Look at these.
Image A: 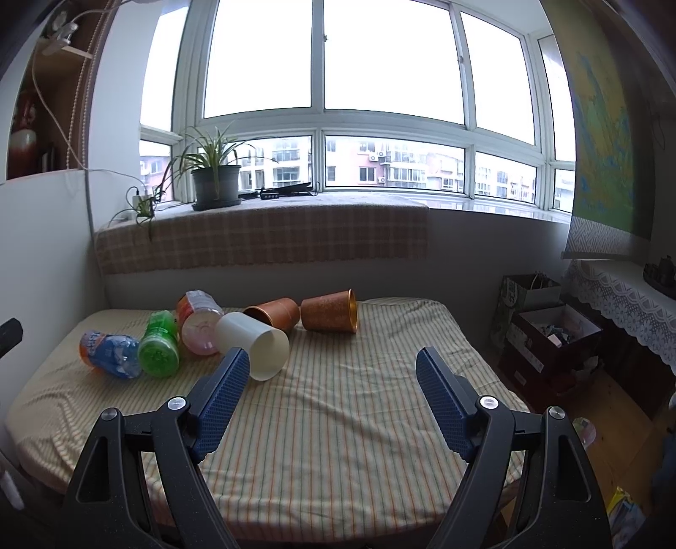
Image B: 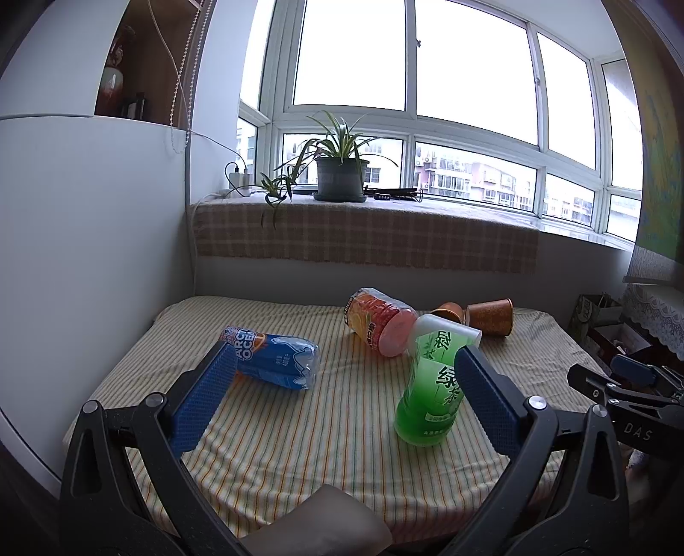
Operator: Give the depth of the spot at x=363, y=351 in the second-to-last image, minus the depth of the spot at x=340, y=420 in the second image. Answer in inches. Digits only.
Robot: 4.7
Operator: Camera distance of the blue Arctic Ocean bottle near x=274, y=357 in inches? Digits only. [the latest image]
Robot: 11.3
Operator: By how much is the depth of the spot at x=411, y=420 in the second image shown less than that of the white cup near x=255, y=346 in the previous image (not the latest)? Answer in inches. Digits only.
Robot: 3.6
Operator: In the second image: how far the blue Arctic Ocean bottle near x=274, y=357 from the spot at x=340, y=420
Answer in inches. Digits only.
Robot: 4.2
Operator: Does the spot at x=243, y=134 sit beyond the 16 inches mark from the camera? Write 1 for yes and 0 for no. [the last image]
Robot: 1
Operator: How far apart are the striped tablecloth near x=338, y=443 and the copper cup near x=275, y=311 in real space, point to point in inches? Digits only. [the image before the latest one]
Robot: 8.5
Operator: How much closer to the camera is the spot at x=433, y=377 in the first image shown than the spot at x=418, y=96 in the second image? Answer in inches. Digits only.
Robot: 40.9
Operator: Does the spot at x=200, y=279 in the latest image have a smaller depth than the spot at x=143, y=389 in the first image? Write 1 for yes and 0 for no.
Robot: 0
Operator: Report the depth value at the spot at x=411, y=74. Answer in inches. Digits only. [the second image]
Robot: 42.3
